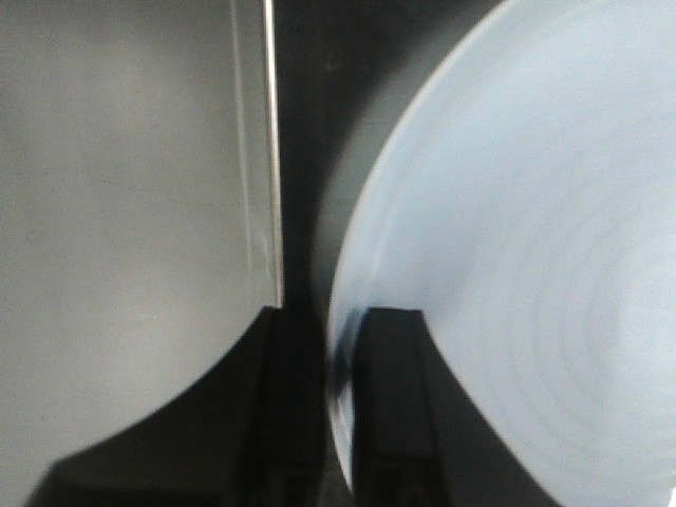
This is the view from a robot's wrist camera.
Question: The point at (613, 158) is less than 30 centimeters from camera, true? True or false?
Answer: True

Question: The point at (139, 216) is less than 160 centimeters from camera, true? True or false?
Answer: True

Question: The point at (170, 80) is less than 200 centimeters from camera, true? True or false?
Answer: True

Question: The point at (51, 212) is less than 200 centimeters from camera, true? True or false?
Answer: True

